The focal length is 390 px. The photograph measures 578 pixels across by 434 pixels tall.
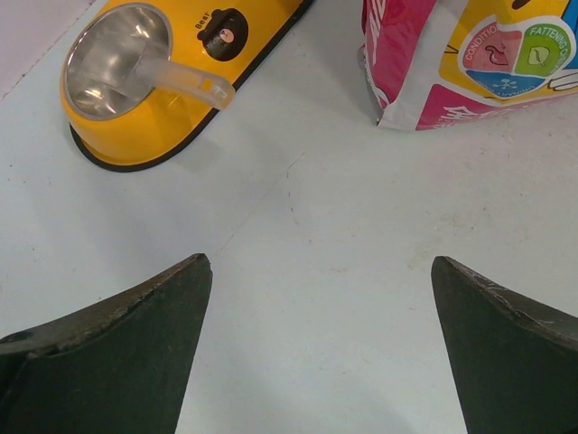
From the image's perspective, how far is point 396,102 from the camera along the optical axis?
28.8 cm

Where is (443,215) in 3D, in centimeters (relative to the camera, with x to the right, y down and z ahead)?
(12.8, -0.1, 31.0)

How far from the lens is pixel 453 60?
218mm

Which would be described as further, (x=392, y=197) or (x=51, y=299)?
(x=51, y=299)

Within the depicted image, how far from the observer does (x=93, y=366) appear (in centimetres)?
7.9

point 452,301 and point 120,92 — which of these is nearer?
point 452,301

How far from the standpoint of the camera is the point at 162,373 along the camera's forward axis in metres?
0.110

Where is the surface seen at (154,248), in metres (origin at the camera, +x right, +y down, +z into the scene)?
(-0.134, 0.032, 0.405)

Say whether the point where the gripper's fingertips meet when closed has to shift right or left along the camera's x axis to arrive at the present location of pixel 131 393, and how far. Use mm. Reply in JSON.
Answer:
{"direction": "left", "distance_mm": 48}

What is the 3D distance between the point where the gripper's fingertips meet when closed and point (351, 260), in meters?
0.186

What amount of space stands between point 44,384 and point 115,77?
1.515 ft

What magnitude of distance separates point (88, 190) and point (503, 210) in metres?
0.431

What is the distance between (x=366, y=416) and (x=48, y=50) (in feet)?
2.003

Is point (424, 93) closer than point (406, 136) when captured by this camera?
Yes

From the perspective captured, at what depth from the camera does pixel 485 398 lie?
0.096m

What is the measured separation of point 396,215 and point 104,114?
32.5 centimetres

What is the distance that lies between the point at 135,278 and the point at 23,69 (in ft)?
1.235

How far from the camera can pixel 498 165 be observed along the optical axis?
0.998 feet

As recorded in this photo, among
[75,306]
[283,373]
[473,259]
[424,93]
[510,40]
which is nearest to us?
[510,40]

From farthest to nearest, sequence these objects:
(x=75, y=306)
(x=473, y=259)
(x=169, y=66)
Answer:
(x=75, y=306)
(x=169, y=66)
(x=473, y=259)

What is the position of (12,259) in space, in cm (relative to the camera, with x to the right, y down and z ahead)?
(-31.7, 4.8, 47.3)

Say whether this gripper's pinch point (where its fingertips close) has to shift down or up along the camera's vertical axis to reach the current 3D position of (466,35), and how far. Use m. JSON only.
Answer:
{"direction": "up", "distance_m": 0.114}

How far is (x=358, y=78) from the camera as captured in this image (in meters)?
0.371

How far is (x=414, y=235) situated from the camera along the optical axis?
1.034ft

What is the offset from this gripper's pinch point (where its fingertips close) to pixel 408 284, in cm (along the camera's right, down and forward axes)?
(8.6, 3.7, 15.8)

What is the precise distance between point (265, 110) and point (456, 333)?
1.070 feet

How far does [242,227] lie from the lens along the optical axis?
0.375 m
